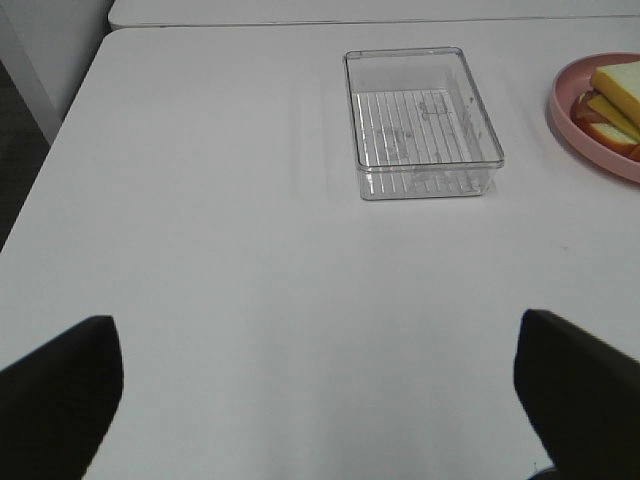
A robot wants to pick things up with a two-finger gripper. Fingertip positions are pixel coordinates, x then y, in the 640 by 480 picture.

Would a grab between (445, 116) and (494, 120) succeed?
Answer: Yes

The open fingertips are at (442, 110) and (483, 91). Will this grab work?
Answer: Yes

